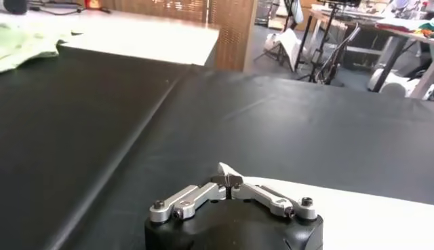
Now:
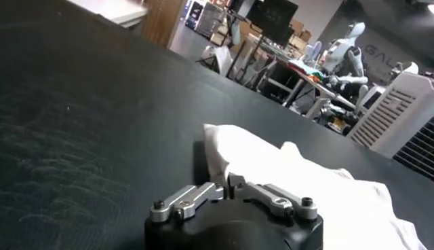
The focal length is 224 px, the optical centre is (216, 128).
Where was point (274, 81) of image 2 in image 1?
[356, 47]
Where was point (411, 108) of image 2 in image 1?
out of view
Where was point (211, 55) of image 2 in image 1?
[276, 43]
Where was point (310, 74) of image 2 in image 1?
[416, 29]
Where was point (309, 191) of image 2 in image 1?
out of view
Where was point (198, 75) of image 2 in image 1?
[308, 97]
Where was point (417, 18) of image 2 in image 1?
out of view
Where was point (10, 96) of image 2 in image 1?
hidden
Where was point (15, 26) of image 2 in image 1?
[147, 115]
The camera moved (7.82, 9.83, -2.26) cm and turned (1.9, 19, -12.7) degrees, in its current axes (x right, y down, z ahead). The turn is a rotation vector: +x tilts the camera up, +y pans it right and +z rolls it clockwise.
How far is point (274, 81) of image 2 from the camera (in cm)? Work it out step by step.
Match in image 1: (356, 47)
Lens distortion: small
Without the rotation = (356, 47) rotated by (-1.9, -19, 12.7) degrees = (278, 86)
Disparity in y = 86 − 81 = 5 px, too small to triangulate
Estimated depth ≈ 394.5 cm
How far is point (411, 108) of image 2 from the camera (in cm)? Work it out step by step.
Match in image 1: out of view, so can't triangulate
Estimated depth ≈ 122.6 cm
